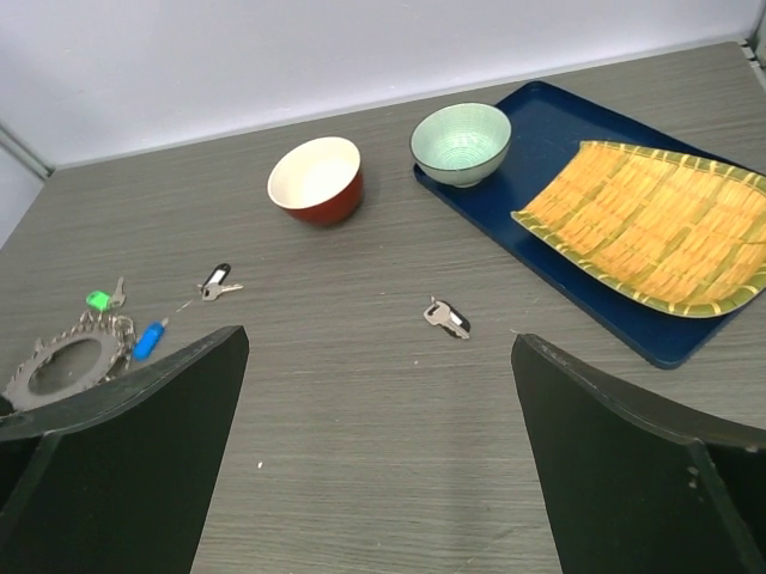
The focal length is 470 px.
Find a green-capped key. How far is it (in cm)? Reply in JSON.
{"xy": [97, 299], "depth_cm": 61.9}
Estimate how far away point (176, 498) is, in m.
0.10
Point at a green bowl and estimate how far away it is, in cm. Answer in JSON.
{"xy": [461, 142], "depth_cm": 54.4}
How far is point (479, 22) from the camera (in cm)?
60.2
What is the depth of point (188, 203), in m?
0.68
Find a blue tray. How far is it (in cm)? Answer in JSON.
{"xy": [552, 118], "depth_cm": 57.1}
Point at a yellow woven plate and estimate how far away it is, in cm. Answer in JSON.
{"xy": [666, 226], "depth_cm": 43.5}
